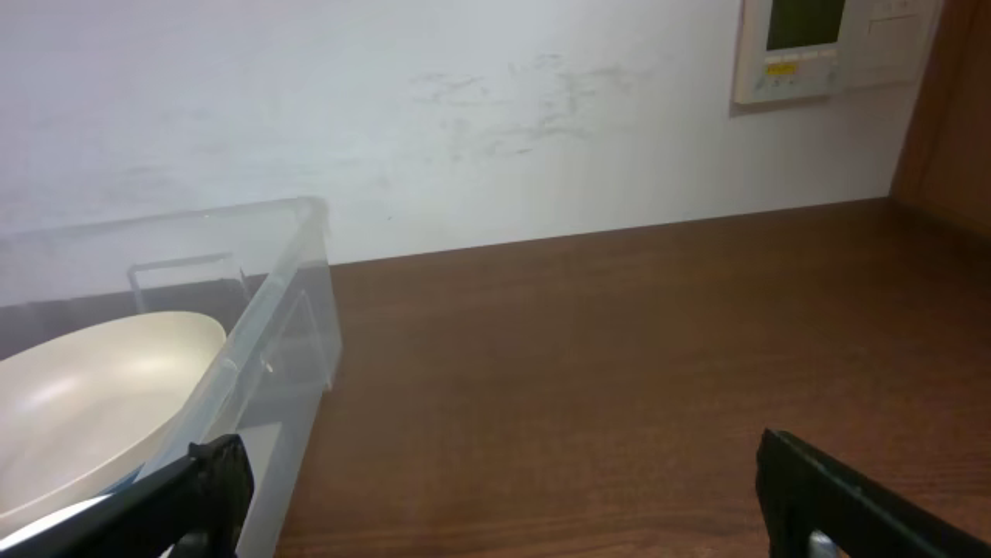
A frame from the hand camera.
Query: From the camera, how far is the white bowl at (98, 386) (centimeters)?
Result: approximately 37.9 centimetres
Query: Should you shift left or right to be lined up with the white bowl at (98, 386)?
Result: left
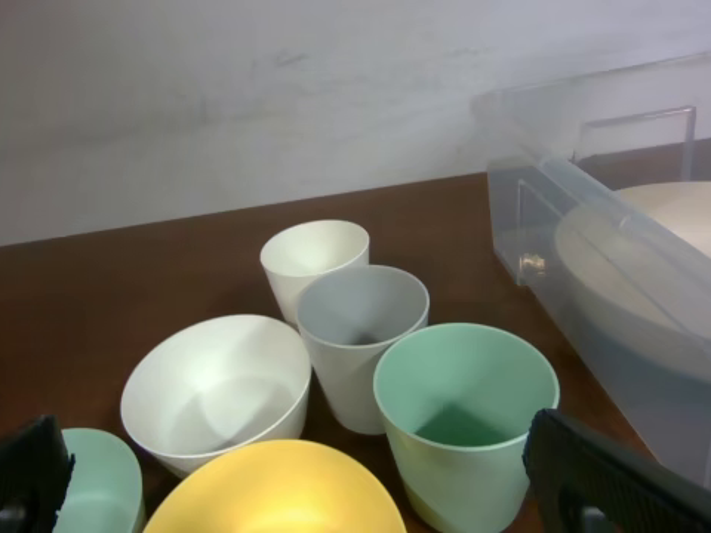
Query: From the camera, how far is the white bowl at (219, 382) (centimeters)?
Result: approximately 35.6 centimetres
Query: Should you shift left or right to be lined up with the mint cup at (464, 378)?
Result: right
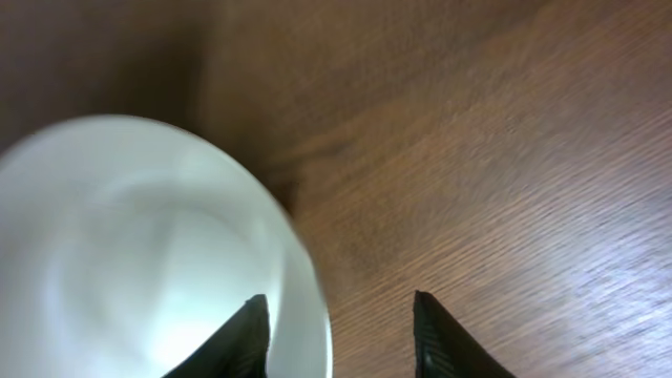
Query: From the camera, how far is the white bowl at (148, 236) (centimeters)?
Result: approximately 19.3 centimetres
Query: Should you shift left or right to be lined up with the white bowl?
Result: left
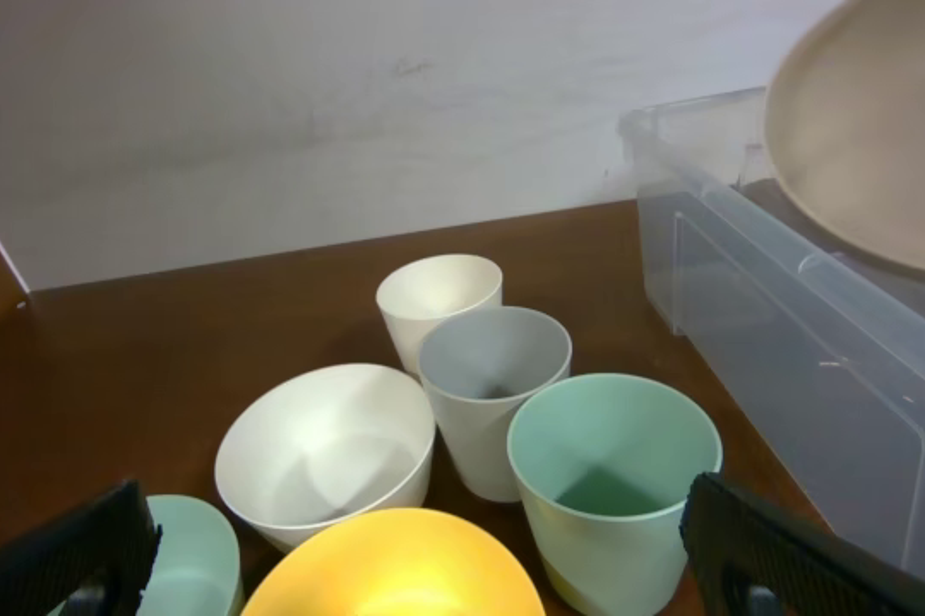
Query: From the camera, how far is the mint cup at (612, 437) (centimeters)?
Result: approximately 25.4 centimetres
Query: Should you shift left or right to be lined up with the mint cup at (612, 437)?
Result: right
